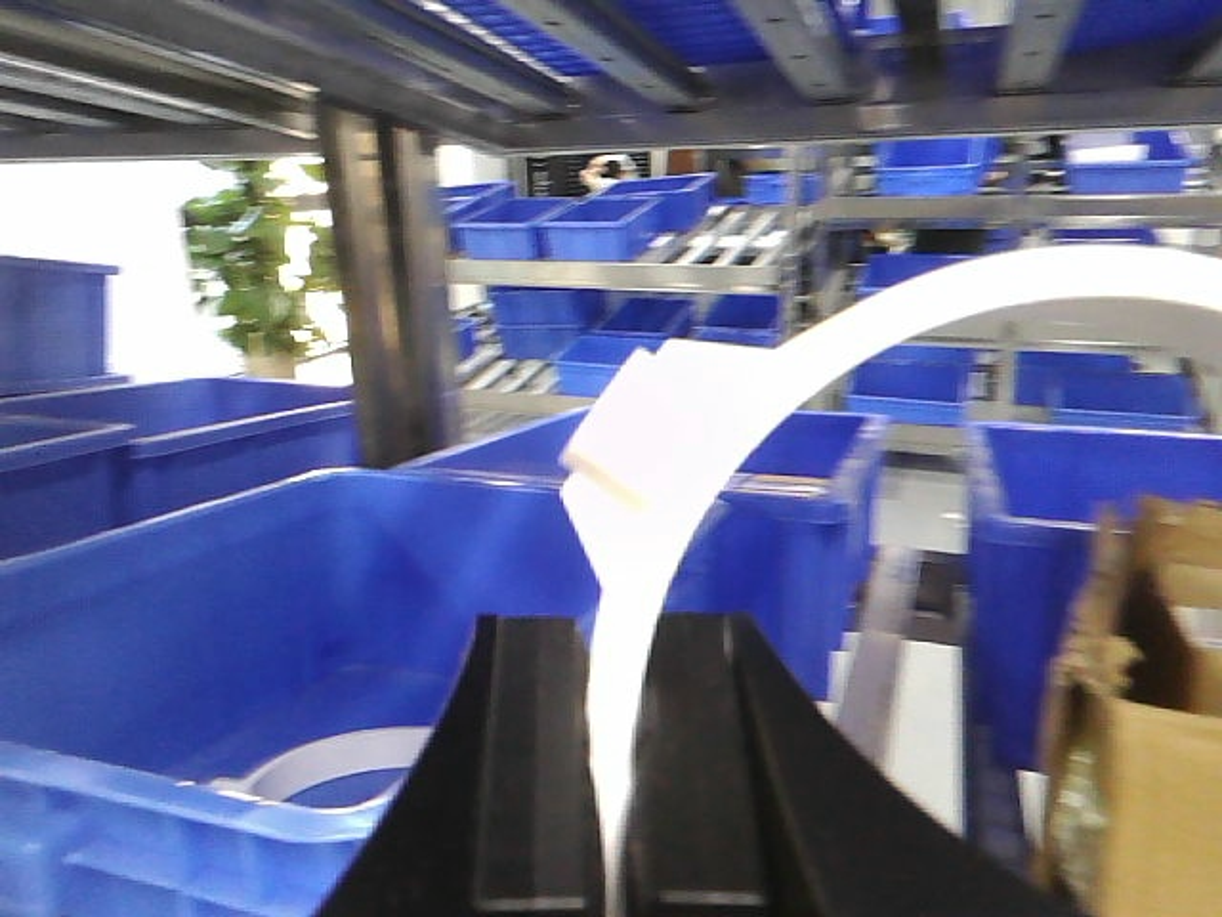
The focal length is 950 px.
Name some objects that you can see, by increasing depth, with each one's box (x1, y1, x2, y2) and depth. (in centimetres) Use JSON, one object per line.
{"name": "large blue plastic bin", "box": [0, 470, 598, 917], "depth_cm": 56.9}
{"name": "large blue plastic bin", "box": [401, 411, 884, 697], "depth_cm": 64.5}
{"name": "blue storage bin", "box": [0, 416, 132, 560], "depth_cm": 74.6}
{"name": "blue storage bin", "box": [0, 378, 359, 523], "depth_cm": 85.3}
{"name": "blue storage bin", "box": [968, 424, 1222, 768], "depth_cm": 94.9}
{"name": "blue storage bin", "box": [0, 256, 118, 395], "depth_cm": 118.9}

